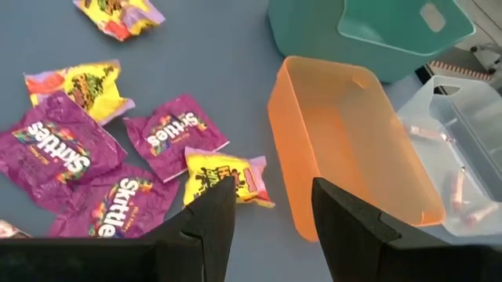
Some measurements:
If this image were mirrored top-to-bottom, would the yellow packet @ (86, 81) then be to the left or right of the magenta packet @ (178, 128)? Return JSON.
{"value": "left"}
Always grabbing the rightmost remaining item in view, which of the yellow packet @ (86, 81) or the magenta packet @ (178, 128) gets picked second? Return JSON.
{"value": "the yellow packet"}
Going from the top of the image toward the bottom, which do you get to later: the yellow packet @ (86, 81) or the magenta packet @ (178, 128)? Return JSON.
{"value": "the magenta packet"}
